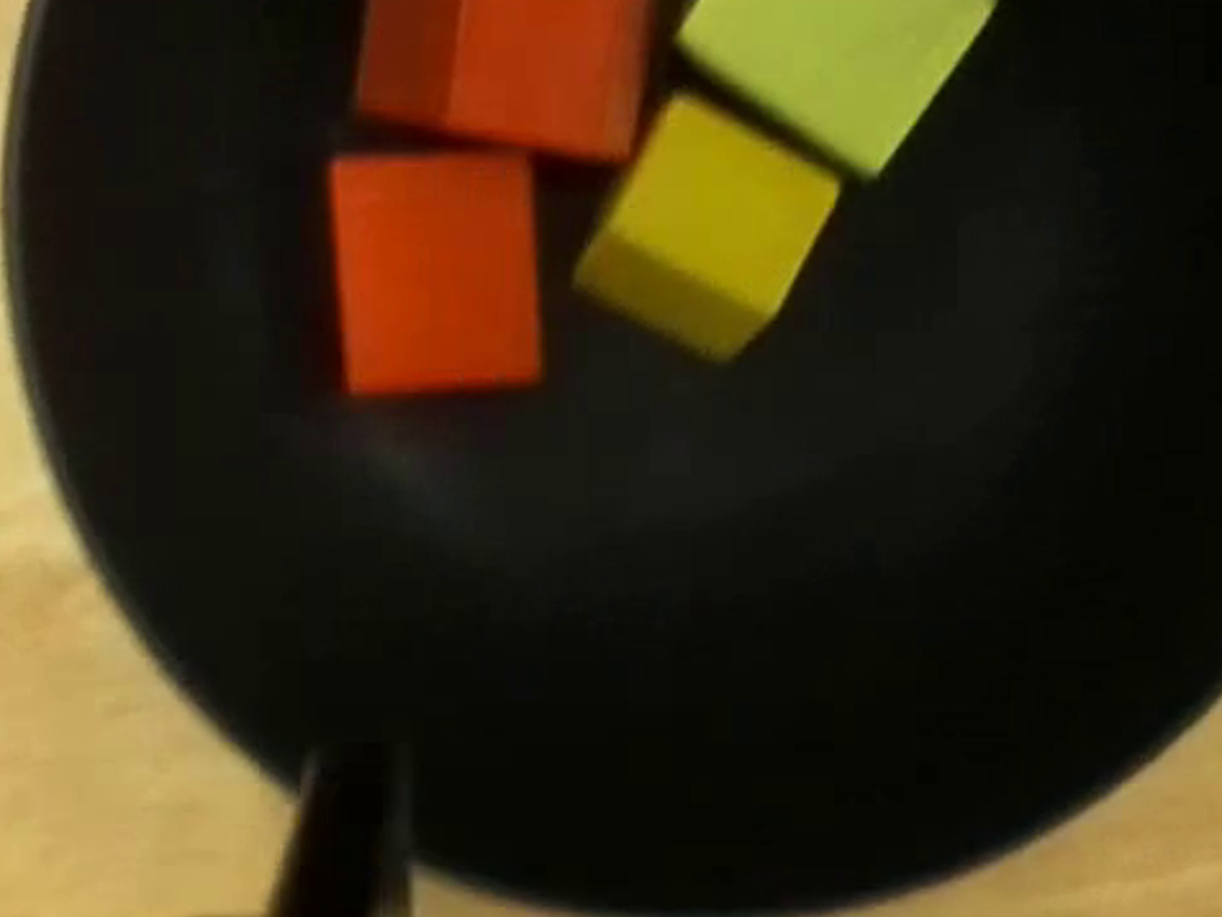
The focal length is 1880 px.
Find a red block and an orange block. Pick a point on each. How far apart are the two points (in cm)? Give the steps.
Red block: pixel (548, 26), depth ≈ 24.0 cm
Orange block: pixel (437, 270), depth ≈ 26.0 cm
Offset across the image ≈ 3.1 cm
Depth offset = 26.0 − 24.0 = 2.0 cm
Distance = √(offset across the image² + depth offset²) = √(3.1² + 2.0²) = 3.7 cm
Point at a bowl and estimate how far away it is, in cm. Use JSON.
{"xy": [974, 566], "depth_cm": 28.3}
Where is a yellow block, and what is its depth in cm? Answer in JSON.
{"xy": [730, 204], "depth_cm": 26.0}
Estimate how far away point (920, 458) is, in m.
0.29
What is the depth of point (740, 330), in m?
0.27
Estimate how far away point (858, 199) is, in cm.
28.2
